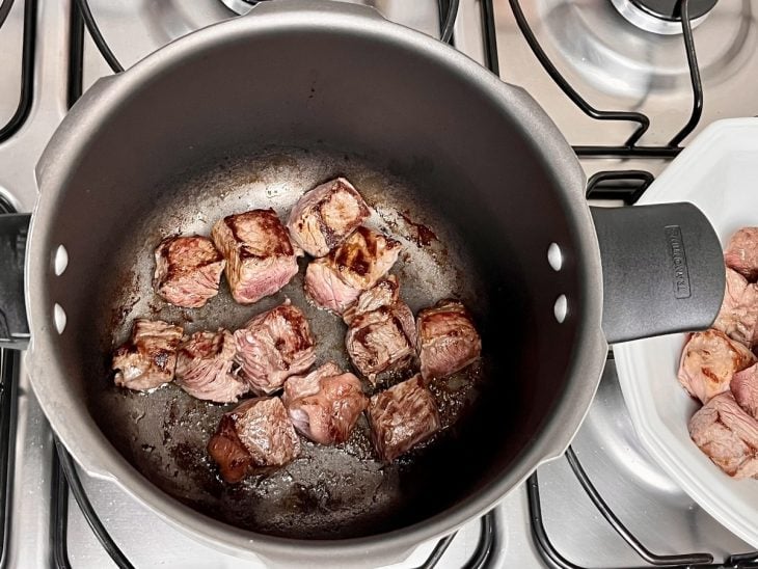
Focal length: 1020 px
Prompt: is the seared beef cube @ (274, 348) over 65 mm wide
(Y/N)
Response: N

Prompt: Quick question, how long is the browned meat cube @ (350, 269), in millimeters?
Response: roughly 47 mm

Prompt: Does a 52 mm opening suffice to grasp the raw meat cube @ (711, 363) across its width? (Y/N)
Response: Y

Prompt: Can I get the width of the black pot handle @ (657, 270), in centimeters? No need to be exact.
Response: roughly 5 cm

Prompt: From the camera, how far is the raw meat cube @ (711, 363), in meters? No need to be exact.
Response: roughly 0.44 m

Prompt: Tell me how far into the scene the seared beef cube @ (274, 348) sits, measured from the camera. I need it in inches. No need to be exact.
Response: roughly 18 in

